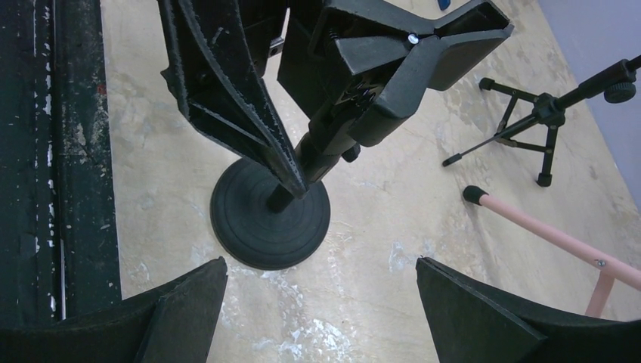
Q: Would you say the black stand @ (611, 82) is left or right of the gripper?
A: Right.
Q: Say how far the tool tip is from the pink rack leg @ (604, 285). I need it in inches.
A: 10.2 in from the fingertips.
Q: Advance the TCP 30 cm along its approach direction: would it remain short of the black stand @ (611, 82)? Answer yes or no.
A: No
